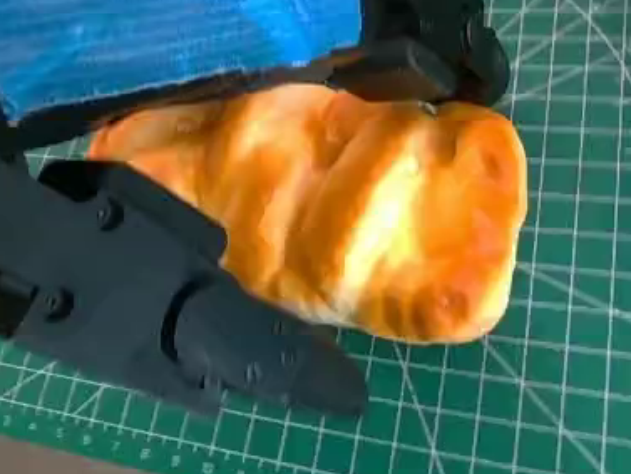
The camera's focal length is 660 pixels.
The surface at (x=216, y=441) lies at roughly 177 millimeters from the camera.
A straight line from the surface at (x=507, y=427) to the surface at (x=71, y=382) would be 122 millimeters long.
The distance from the camera to the surface at (x=518, y=248) is 164 millimeters.
The surface at (x=436, y=432) appears at a camera distance of 159 millimeters.
Of the surface at (x=507, y=427) and the surface at (x=10, y=399), nearest the camera position is the surface at (x=507, y=427).
A straight line from the surface at (x=315, y=463) to the surface at (x=518, y=248) would be 73 millimeters long.
